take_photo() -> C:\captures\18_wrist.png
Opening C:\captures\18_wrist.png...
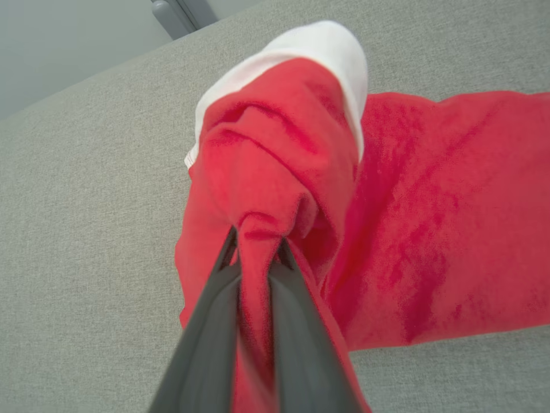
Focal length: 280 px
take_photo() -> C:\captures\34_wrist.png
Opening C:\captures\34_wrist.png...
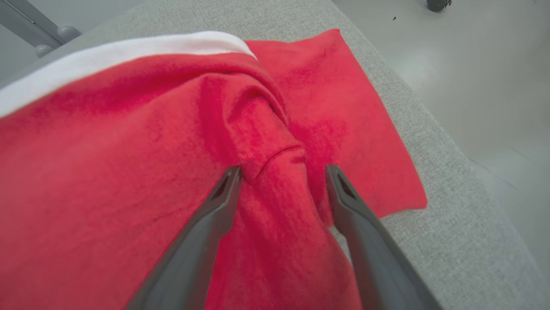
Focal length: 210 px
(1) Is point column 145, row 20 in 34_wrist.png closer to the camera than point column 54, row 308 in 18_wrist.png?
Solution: Yep
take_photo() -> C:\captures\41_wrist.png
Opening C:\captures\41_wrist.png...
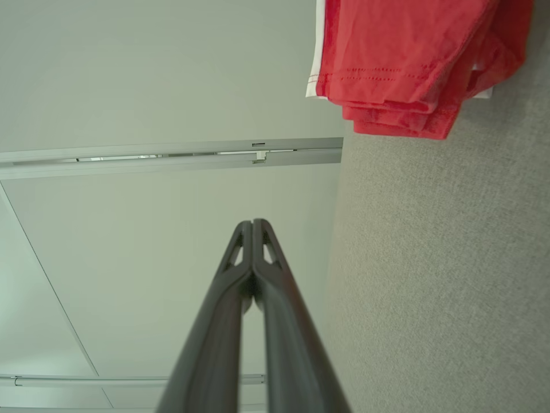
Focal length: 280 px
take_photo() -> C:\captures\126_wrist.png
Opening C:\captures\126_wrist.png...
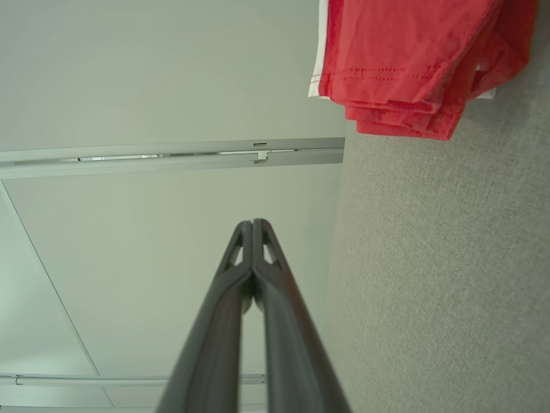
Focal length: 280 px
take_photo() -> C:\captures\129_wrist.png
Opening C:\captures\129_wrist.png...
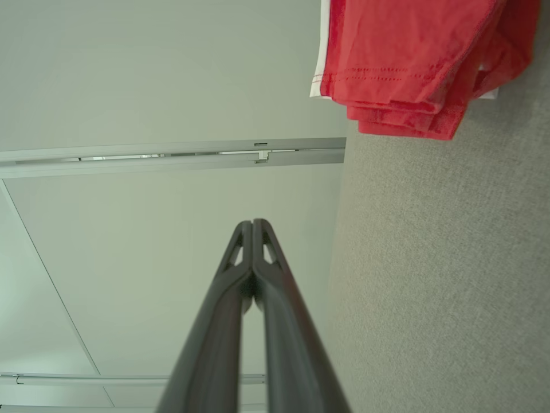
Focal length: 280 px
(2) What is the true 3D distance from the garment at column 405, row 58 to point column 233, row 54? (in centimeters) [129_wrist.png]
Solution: Approx. 41.3 cm
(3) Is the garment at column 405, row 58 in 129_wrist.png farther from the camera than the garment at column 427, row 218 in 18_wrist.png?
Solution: Nope
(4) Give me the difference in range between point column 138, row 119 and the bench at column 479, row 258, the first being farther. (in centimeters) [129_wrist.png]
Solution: Approx. 31.2 cm
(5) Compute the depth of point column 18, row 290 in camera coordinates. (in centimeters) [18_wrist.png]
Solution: Approx. 26.7 cm
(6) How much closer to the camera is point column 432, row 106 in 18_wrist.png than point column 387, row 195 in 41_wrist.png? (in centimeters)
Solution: 5.6 cm
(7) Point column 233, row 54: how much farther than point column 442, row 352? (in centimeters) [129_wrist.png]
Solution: Approx. 26.8 cm
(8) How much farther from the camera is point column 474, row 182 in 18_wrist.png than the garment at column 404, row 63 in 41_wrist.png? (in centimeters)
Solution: 5.1 cm
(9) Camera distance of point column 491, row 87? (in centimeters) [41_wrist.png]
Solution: Approx. 14.7 cm
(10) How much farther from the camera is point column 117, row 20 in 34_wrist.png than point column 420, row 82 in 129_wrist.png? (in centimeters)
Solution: 3.5 cm
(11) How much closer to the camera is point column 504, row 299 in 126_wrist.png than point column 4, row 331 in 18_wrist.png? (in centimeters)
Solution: 10.9 cm
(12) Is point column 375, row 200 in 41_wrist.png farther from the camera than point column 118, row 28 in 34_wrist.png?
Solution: Yep
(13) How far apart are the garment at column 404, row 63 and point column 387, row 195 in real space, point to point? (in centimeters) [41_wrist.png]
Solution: Approx. 13.8 cm
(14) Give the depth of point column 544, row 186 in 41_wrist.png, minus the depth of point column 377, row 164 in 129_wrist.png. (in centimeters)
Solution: -13.9 cm
